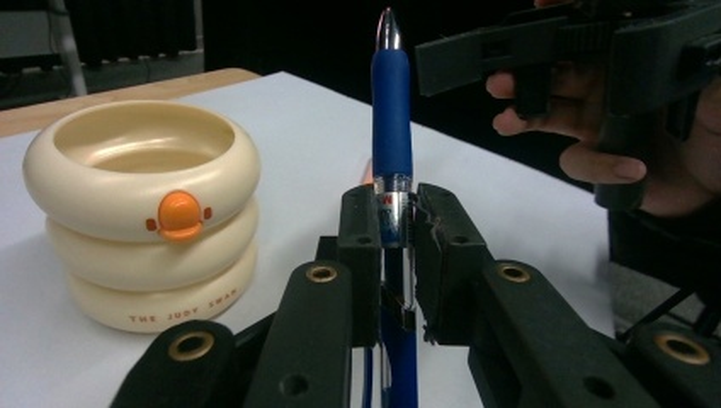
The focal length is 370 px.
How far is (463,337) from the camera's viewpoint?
0.079m

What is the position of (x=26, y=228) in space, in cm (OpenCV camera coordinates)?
(-22.1, 1.6, 24.2)

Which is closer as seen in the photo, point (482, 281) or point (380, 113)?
point (482, 281)

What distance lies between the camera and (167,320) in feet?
0.617

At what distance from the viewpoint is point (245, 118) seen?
0.439m

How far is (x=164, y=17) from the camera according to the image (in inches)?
82.91

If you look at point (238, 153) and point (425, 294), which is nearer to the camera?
point (425, 294)

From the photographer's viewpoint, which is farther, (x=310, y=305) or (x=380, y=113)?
(x=380, y=113)

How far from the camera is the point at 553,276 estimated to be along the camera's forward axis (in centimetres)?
31.1

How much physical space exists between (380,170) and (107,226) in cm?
12.5

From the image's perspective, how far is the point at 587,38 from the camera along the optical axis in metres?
0.175

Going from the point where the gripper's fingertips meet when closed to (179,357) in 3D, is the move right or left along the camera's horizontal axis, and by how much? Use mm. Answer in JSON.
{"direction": "left", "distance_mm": 36}

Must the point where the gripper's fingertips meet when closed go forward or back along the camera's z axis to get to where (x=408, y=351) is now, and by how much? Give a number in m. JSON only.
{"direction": "back", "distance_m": 0.030}

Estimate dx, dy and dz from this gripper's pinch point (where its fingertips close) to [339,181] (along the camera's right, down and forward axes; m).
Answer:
(-0.031, -0.031, 0.254)

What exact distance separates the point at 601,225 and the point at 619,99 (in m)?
0.353

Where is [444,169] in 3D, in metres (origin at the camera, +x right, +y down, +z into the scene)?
(0.098, -0.042, 0.432)

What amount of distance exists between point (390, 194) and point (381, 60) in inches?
1.43

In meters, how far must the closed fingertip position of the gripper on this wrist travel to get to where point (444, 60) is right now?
0.112

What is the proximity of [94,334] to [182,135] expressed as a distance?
0.393 feet

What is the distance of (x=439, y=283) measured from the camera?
0.247 feet

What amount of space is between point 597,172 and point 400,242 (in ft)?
0.569

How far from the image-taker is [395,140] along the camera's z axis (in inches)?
3.61

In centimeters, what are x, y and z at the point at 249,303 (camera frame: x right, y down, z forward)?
(-6.9, 6.2, 23.0)

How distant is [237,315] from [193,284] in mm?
44

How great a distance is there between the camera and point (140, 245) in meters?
0.163

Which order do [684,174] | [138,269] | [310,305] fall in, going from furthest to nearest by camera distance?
[684,174] > [138,269] > [310,305]

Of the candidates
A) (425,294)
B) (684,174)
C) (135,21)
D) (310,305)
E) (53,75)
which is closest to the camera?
(310,305)
